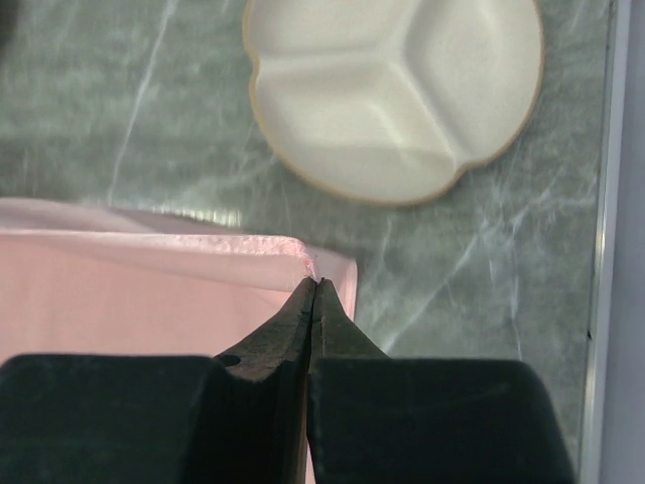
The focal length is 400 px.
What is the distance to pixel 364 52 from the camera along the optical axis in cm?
28.7

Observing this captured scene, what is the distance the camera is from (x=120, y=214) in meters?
0.317

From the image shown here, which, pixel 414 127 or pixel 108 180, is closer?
pixel 414 127

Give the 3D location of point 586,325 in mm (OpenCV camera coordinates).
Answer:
(203, 68, 312)

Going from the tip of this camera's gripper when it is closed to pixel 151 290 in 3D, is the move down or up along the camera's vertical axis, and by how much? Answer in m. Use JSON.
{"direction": "down", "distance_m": 0.022}

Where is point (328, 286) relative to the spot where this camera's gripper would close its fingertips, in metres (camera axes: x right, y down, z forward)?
(0.005, -0.003, -0.015)

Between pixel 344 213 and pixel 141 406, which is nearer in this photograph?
pixel 141 406

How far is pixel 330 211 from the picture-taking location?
31.4cm

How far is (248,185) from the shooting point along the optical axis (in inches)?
12.41

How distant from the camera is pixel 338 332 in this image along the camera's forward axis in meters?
0.093

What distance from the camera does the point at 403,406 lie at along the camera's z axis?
31mm

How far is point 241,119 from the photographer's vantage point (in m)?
0.315

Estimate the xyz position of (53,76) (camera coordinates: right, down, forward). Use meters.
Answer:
(-0.224, -0.133, 0.317)

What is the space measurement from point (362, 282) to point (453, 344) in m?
0.087

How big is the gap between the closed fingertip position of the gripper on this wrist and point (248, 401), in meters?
0.103

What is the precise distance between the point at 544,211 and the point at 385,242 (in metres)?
0.128

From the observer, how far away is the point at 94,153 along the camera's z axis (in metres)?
0.317

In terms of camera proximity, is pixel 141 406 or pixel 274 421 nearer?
pixel 141 406

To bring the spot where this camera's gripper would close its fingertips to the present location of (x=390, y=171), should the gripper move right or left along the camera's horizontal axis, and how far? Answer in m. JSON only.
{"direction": "right", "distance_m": 0.049}

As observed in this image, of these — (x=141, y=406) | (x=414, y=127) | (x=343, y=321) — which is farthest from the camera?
(x=414, y=127)

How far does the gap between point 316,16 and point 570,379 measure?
13.52 inches

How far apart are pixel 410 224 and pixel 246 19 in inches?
7.64

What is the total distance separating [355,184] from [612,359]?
0.250 m

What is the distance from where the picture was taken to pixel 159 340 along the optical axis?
0.316m

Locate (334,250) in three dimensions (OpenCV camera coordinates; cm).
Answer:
(0.3, 0.8, 31.5)

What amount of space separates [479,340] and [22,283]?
1.216 feet

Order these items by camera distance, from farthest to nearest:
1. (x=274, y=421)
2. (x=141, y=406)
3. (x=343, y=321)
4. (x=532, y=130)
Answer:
1. (x=532, y=130)
2. (x=343, y=321)
3. (x=274, y=421)
4. (x=141, y=406)
